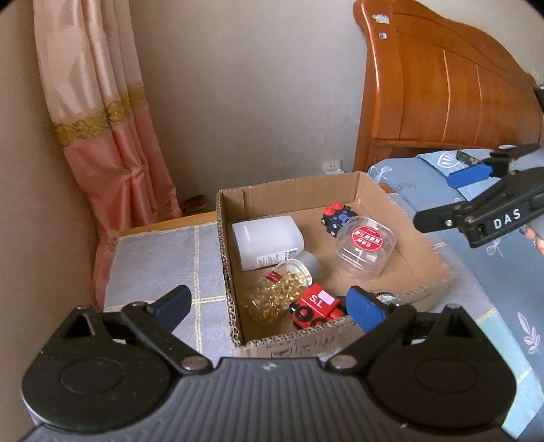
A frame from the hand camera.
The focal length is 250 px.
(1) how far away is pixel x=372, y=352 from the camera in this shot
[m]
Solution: 0.062 m
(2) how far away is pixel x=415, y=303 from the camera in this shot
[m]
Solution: 0.234 m
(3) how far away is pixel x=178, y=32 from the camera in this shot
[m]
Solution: 0.565 m
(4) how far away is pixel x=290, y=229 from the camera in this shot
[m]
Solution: 0.330 m
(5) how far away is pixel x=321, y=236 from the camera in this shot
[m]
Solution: 0.380 m
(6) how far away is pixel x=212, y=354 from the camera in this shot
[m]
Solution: 0.257 m
